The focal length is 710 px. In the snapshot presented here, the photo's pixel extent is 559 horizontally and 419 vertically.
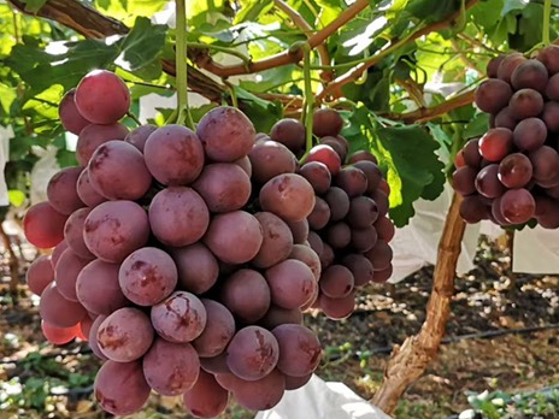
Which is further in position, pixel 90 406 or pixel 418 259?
pixel 90 406

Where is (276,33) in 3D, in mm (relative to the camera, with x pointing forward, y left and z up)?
(1337, 6, 327)

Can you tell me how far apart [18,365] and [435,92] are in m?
3.67

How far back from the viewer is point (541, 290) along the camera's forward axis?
6.08 metres

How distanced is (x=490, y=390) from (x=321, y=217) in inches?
138

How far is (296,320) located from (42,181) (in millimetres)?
4411

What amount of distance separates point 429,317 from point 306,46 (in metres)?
1.22

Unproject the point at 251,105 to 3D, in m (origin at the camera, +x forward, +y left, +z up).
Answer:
(1.26, 0.05, 0.18)

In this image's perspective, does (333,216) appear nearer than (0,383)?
Yes

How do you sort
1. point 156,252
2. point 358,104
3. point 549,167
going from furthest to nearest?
point 358,104
point 549,167
point 156,252

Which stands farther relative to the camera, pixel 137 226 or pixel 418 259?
pixel 418 259

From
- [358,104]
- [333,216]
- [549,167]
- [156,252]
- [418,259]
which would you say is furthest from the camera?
[418,259]

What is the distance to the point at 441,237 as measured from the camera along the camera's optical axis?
2.10 m

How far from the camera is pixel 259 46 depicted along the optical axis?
210 cm

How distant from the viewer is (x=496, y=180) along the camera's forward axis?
1.20 m

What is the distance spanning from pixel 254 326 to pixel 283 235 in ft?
0.28

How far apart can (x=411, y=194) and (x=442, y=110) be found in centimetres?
32

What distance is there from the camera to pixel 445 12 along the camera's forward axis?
1.27 m

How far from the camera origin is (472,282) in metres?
6.40

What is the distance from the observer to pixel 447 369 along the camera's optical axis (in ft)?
14.7

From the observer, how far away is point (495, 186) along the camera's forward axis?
1.20 metres

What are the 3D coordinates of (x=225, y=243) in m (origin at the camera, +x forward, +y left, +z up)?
(0.61, 0.05, -0.03)

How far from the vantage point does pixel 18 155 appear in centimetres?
461
